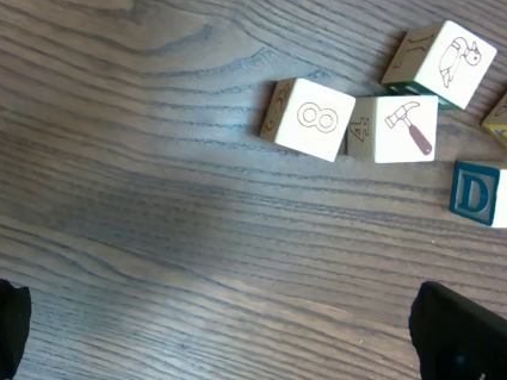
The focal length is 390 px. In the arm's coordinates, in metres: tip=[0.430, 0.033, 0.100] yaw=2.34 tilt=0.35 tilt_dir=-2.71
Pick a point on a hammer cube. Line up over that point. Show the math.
Hammer cube: at (391, 128)
Spot straight below the gripper: (178, 206)
Gap right in the image ~ 0.094 m
Gap up in the image ~ 0.041 m
Image right, in the arm's axes = (cos(yaw), sin(yaw)) = (cos(2.34), sin(2.34)) = (-0.696, 0.718)
Image up, in the arm's axes = (-sin(yaw), cos(yaw)) = (-0.718, -0.696)
Move = gap right * image right + gap up * image up = 0.094 * (-0.696, 0.718) + 0.041 * (-0.718, -0.696) = (-0.095, 0.039) m
Target = tip + move = (0.430, 0.033) + (-0.095, 0.039) = (0.335, 0.072) m
Distance to move = sqrt((-0.095)**2 + 0.039**2) = 0.103 m
Lined up before the move (within 0.02 m)? 0.103 >= 0.02, so no
